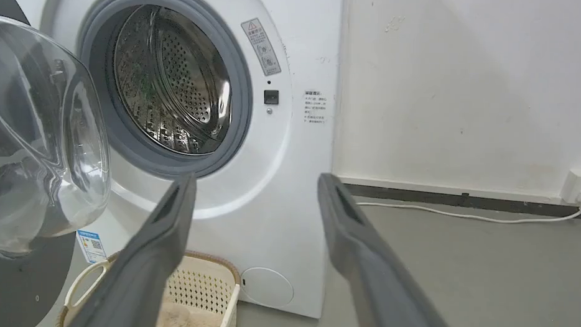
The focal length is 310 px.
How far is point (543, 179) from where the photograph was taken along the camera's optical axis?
3.238ft

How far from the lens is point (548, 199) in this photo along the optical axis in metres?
1.000

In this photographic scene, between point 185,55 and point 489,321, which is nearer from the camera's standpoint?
point 489,321

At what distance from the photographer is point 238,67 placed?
453 millimetres

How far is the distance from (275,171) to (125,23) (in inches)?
15.31

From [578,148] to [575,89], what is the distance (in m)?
0.175

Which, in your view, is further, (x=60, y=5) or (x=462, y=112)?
(x=462, y=112)

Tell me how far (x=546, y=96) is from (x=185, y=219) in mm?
1088

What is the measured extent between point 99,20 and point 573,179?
1.268 m

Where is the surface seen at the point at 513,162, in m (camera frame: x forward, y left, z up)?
(0.977, -0.652, 0.003)

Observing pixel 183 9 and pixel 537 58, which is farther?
pixel 537 58

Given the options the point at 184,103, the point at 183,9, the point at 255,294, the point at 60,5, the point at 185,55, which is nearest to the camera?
the point at 183,9

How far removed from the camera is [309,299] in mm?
622

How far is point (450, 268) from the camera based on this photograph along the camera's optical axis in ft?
2.714

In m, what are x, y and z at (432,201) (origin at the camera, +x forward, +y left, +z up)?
(1.068, -0.458, -0.123)

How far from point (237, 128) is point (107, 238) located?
455 mm

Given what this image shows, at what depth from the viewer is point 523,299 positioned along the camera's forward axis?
74.4 cm

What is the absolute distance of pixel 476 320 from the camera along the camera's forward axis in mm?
695

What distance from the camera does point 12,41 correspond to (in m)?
0.285

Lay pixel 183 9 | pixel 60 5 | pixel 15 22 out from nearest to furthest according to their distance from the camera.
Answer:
1. pixel 15 22
2. pixel 183 9
3. pixel 60 5

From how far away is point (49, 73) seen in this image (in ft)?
1.067

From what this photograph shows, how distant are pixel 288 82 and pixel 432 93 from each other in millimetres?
633

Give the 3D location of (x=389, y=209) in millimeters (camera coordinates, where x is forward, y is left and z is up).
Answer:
(1065, -320, -151)
